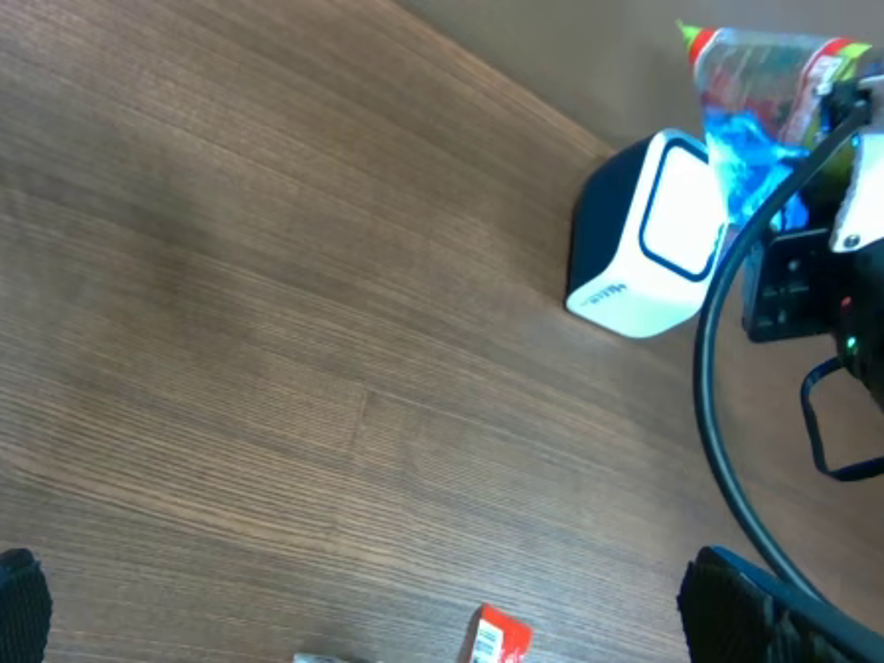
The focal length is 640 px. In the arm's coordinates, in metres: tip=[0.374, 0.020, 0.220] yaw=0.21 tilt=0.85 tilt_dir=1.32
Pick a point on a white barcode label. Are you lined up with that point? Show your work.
White barcode label: pixel (488, 648)
Going straight down, the gripper lands at: (137, 552)
Offset right in the picture ~ 0.197 m
Offset up in the picture ~ -0.052 m
Picture right, in the arm's axes = (cos(yaw), sin(yaw)) = (cos(0.21), sin(0.21)) = (0.978, 0.208)
Picture up, in the arm's axes = (-sin(yaw), cos(yaw)) = (-0.208, 0.978)
Move = offset right * picture right + offset up * picture up = 0.197 * (0.978, 0.208) + (-0.052) * (-0.208, 0.978) = (0.203, -0.010) m
New position = tip + move = (0.374, 0.020) + (0.203, -0.010) = (0.577, 0.010) m
Distance to move = sqrt(0.203**2 + (-0.010)**2) = 0.203 m
Lined up (within 0.02 m)? 0.203 >= 0.02, so no
